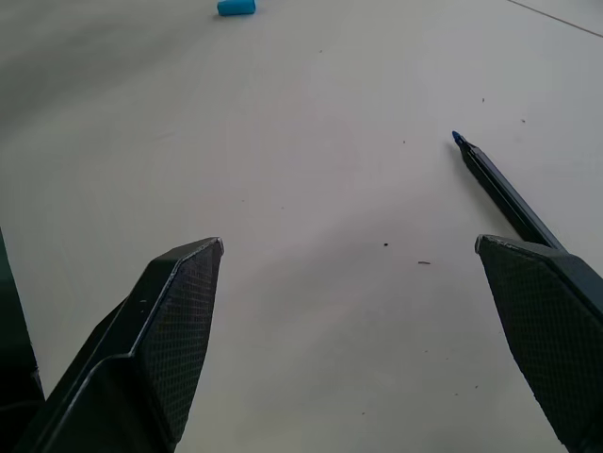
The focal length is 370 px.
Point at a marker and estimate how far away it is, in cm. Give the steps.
Pixel: (505, 196)
Edge pixels: (495, 202), (513, 186)
Span in pixels = sqrt((513 - 495)^2 + (202 - 186)^2) = 24 px
Real span ≈ 1.2 cm
Depth = focal length * real span / span in pixels = 370 * 1.2 / 24 = 18.5 cm
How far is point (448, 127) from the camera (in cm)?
21.6
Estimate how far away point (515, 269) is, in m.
0.08
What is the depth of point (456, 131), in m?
0.21
